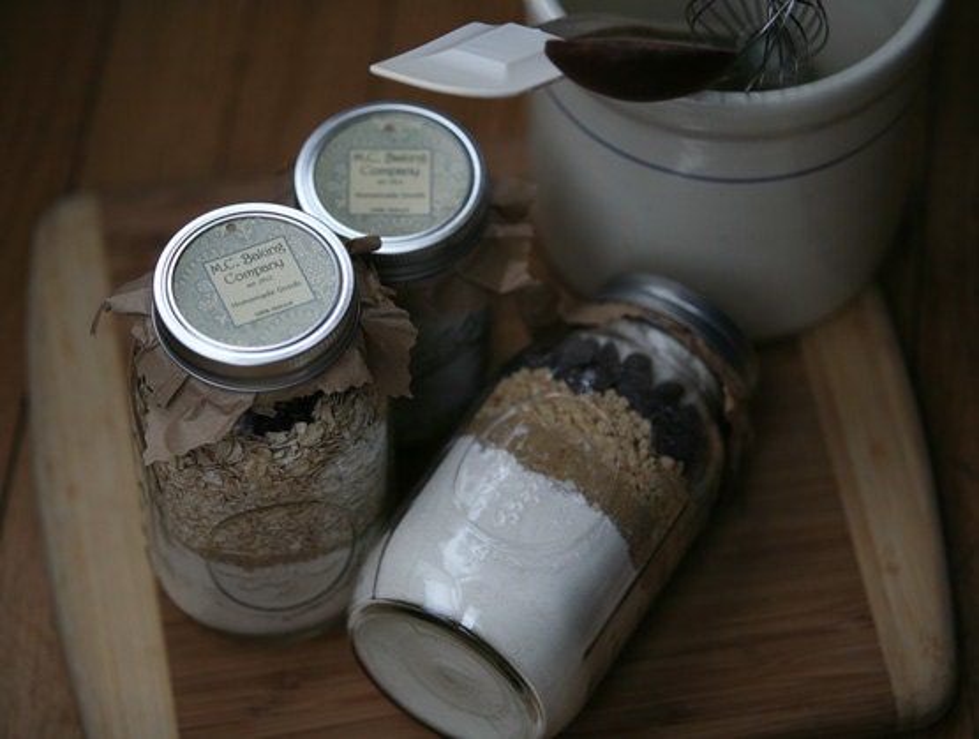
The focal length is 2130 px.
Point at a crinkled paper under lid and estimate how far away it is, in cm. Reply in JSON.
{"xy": [219, 406], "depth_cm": 79.1}
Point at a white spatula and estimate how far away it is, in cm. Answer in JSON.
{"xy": [558, 57], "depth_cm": 81.6}
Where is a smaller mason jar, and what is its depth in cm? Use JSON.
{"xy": [276, 418], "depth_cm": 80.8}
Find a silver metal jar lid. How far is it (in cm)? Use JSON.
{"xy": [254, 297], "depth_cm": 79.9}
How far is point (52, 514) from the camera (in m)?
0.949
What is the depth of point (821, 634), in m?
0.928
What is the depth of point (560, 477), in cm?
86.1
